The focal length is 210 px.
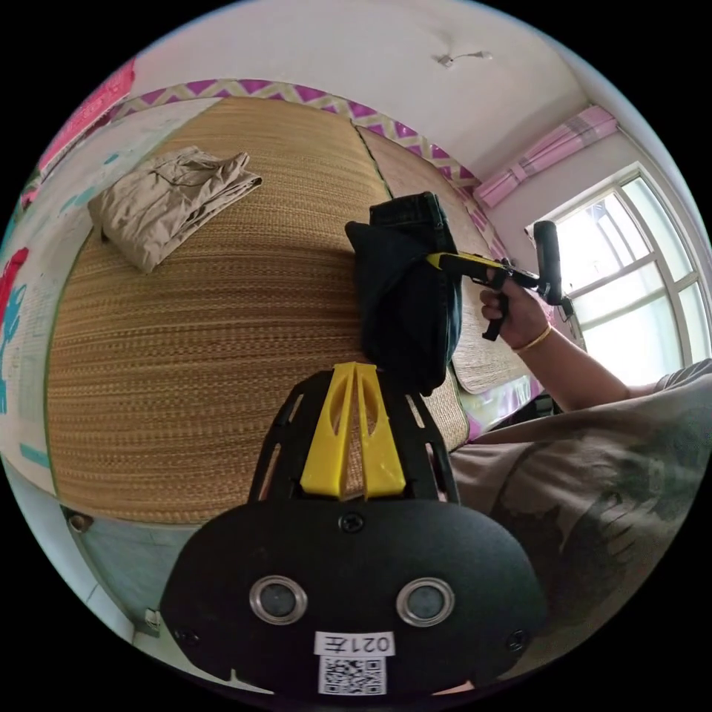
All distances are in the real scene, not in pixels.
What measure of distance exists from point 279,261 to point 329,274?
115 millimetres

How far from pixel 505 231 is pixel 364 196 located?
192.5 cm

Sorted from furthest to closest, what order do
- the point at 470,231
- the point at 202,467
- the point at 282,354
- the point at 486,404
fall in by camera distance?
the point at 470,231
the point at 486,404
the point at 282,354
the point at 202,467

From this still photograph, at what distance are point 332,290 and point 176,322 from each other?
1.053 feet

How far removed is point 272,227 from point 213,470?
513 millimetres

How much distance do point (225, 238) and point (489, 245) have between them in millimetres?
1736

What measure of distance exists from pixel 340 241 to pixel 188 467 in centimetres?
58.7

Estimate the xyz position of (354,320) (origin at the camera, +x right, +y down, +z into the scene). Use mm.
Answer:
(-8, -90, 449)

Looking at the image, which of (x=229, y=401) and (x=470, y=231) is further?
(x=470, y=231)

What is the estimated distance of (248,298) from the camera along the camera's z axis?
0.352 m

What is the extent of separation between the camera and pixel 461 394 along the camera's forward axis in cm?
58.5

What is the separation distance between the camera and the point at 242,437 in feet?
0.954

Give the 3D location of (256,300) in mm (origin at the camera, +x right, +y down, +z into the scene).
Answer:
(-192, -118, 358)

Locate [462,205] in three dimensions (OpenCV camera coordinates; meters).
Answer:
(0.875, -1.305, 1.325)

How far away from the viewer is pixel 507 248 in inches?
63.45

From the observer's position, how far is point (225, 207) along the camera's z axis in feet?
1.185

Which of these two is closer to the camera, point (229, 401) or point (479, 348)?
point (229, 401)

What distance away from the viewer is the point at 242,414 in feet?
0.987

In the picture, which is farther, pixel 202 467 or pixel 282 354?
pixel 282 354

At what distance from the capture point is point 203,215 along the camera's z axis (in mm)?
322

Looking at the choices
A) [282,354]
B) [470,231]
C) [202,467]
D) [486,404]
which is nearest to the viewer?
[202,467]

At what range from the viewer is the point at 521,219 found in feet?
4.571

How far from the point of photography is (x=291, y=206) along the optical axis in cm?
45.5
